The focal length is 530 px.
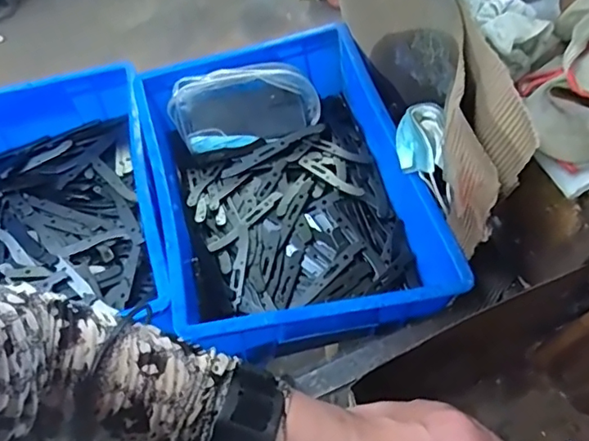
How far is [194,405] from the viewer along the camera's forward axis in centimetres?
31.1

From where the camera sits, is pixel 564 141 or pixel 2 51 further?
pixel 2 51

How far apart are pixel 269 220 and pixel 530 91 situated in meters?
0.35

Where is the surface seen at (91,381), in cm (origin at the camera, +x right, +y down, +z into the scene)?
(-11.3, 9.0, 29.5)

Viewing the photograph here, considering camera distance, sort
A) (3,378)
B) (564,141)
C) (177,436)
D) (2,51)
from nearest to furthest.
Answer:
(3,378) → (177,436) → (564,141) → (2,51)

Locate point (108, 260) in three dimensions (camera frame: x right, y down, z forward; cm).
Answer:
(-23.3, 5.0, 66.5)

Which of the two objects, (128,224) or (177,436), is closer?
(177,436)

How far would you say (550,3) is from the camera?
0.54m

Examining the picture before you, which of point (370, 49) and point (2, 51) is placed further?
point (2, 51)

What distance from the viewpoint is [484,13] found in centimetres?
45.5

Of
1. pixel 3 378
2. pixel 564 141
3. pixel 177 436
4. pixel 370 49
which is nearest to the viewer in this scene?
pixel 3 378

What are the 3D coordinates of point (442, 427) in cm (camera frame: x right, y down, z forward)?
(9.3, 13.0, 33.3)

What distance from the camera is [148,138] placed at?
66.9 cm

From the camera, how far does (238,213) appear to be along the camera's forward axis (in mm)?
694

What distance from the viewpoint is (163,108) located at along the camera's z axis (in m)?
0.77

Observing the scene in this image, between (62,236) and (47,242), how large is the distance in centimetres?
1.9

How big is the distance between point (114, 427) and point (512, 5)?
45.8cm

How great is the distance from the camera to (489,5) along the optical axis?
466mm

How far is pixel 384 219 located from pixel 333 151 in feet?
0.42

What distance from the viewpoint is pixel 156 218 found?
0.60 metres

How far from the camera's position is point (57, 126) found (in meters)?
0.79

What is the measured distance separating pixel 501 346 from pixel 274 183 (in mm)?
354

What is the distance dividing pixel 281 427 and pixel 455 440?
10.7 cm
